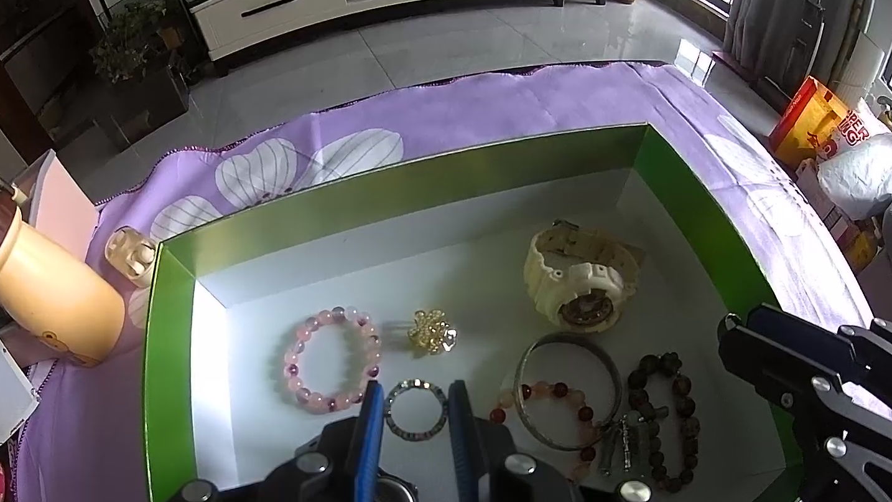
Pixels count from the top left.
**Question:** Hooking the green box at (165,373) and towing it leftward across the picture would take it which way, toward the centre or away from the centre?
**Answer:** away from the centre

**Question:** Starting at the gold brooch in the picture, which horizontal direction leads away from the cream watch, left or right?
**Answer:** left

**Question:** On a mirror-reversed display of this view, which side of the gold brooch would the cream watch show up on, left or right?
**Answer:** left

